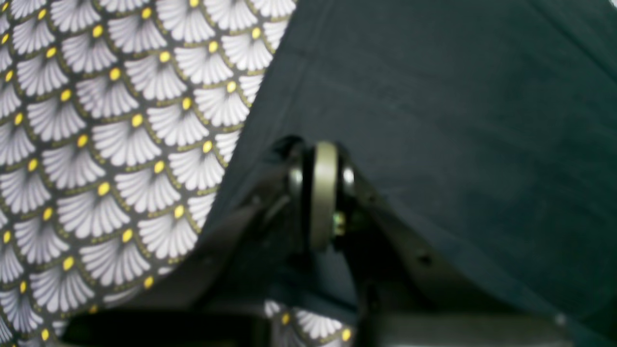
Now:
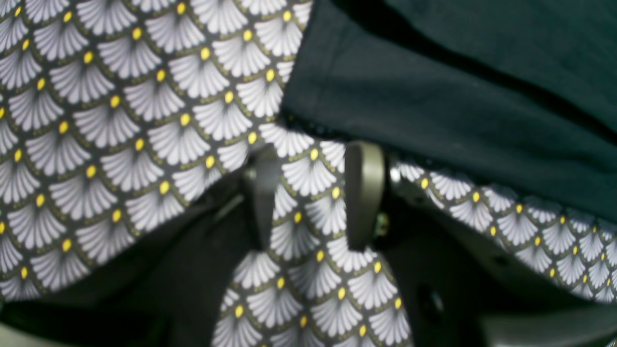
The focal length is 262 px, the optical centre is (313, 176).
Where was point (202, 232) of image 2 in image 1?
on the gripper
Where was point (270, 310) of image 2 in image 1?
out of view
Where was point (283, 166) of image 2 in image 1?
hidden
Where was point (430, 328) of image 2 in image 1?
on the gripper
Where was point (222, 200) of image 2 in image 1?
on the gripper
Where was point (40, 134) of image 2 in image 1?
out of view
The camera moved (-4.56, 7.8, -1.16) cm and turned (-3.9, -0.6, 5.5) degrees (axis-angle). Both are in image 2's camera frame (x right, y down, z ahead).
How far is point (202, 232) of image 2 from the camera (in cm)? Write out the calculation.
Match in image 1: it moves with the camera, so can't triangulate
Depth by eye ≈ 7.0 cm
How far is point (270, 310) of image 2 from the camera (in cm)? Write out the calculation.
Match in image 1: out of view, so can't triangulate
Depth by eye ≈ 15.3 cm
